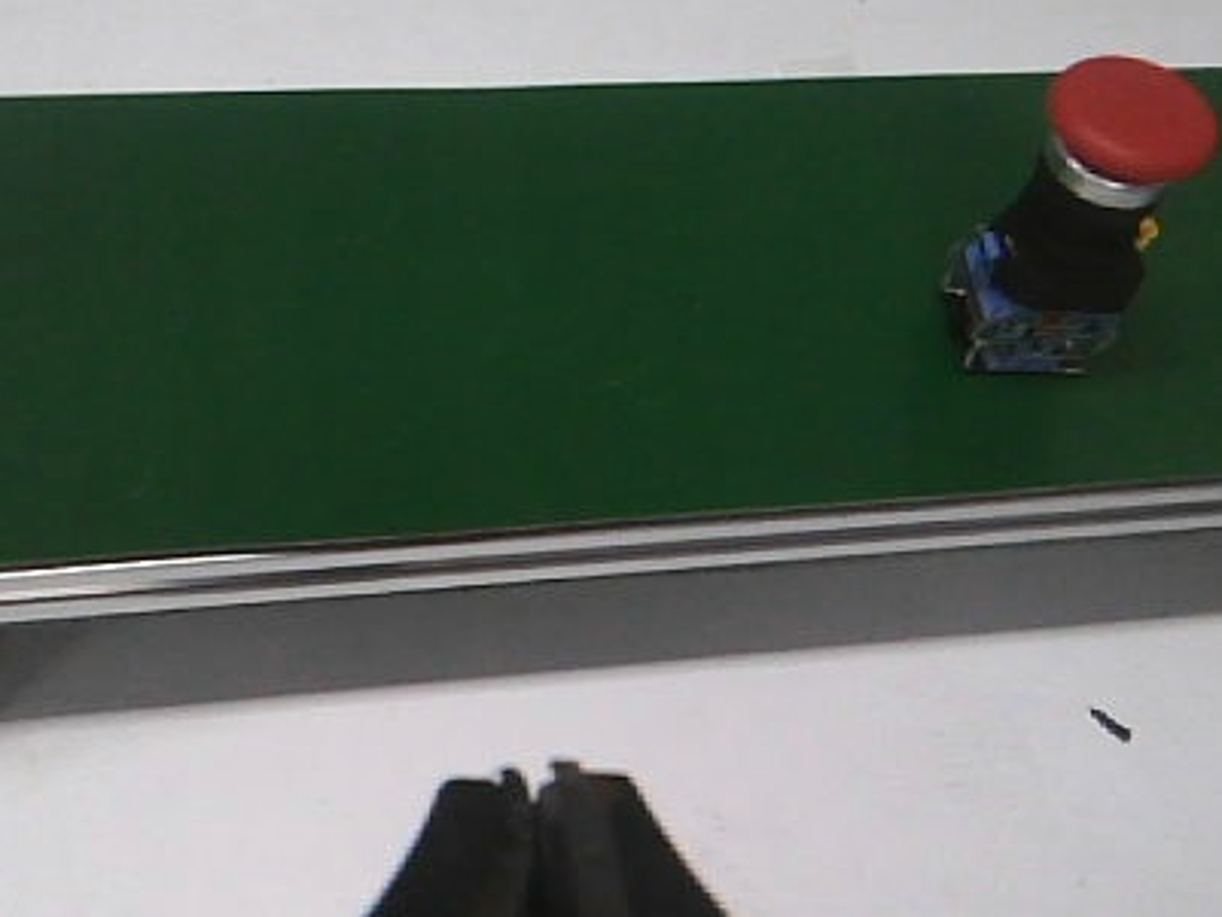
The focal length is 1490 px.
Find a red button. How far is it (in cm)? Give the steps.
Location: (1129, 114)
Endpoints: (1052, 120), (1217, 120)
Apparent size = 1217 - 1052 = 165 px
True size ≈ 3.6 cm
Depth = focal length × true size / apparent size = 1490 × 3.6 / 165 = 32.5 cm
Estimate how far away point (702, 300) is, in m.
0.385
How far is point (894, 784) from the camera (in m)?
0.393
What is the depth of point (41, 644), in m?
0.387
